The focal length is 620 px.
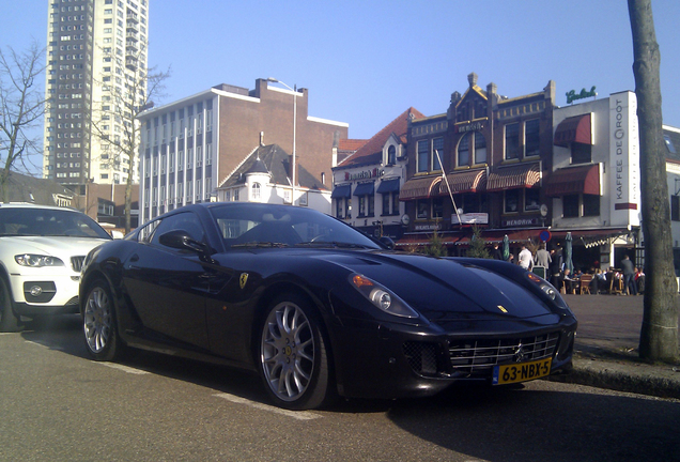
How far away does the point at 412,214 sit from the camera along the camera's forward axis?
139 ft

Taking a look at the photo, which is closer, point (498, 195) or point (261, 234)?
point (261, 234)

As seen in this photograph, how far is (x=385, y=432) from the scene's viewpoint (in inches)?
136

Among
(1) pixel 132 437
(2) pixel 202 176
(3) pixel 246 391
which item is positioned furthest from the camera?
(2) pixel 202 176

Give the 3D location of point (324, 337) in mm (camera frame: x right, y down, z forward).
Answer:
(-93, 636, 3725)

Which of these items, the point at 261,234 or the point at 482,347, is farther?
the point at 261,234

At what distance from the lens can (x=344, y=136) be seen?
7300cm

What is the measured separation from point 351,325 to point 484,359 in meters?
0.81

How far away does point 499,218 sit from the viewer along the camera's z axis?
36.7 m

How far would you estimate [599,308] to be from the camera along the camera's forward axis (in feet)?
46.4

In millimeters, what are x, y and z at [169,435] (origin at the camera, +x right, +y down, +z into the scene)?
(-946, 1136, 3457)

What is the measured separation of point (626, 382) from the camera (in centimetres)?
477

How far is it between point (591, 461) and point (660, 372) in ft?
7.24

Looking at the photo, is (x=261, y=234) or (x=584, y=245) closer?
(x=261, y=234)

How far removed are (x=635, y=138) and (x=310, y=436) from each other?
32446mm

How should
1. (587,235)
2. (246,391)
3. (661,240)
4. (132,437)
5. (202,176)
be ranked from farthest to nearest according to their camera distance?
1. (202,176)
2. (587,235)
3. (661,240)
4. (246,391)
5. (132,437)

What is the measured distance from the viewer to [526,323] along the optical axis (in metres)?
3.90

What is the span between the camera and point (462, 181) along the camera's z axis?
126 ft

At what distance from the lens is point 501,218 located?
36531 millimetres

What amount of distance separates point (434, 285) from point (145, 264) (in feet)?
8.74

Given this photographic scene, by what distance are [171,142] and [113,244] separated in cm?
6513

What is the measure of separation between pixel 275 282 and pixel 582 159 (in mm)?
32162

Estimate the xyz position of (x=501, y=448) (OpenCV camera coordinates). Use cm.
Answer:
(82, 111, 317)
